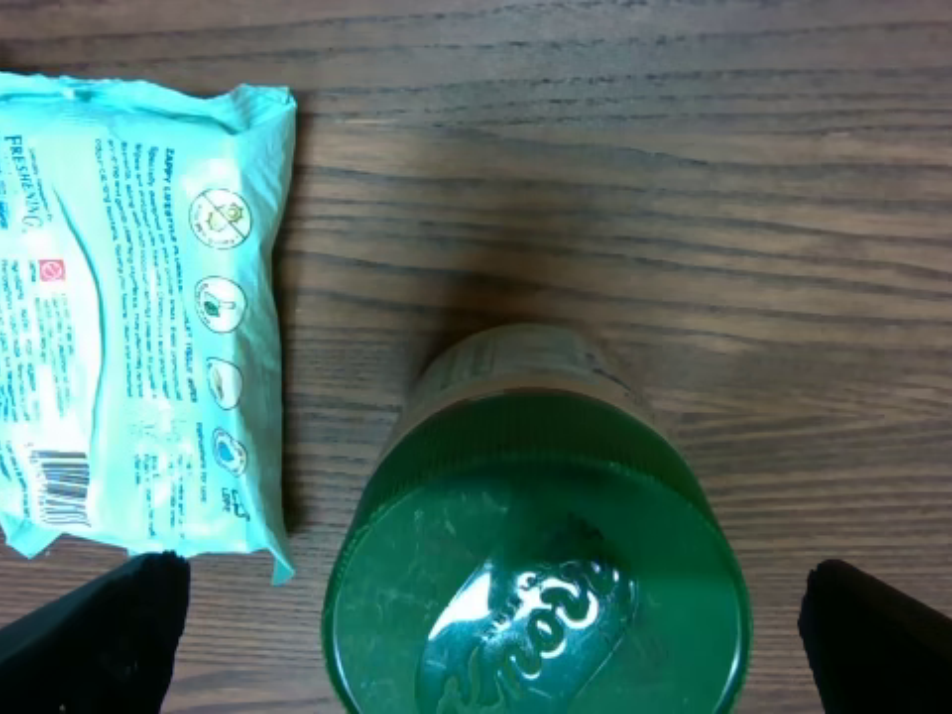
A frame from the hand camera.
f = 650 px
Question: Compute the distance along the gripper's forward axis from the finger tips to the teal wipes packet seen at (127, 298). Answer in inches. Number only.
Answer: 2.7

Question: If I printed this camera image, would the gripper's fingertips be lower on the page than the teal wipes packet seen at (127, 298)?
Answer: yes

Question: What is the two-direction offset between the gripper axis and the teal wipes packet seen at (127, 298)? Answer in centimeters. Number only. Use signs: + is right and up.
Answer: (-8.6, 2.1)

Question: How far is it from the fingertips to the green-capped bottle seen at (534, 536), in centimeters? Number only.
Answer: 1.4

